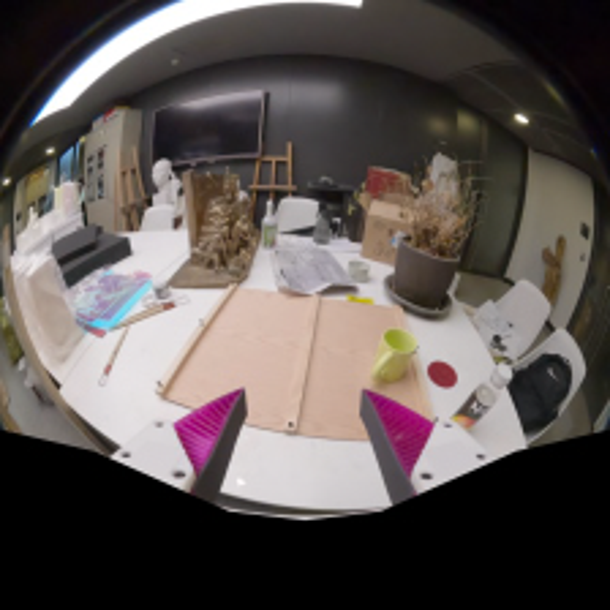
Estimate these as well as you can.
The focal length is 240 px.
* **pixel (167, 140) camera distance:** 1982 millimetres
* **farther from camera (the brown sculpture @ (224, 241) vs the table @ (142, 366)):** the brown sculpture
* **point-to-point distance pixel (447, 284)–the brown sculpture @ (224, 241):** 799 millimetres
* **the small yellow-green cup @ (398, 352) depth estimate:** 441 millimetres
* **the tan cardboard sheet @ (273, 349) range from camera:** 556 millimetres
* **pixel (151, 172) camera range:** 2268 millimetres
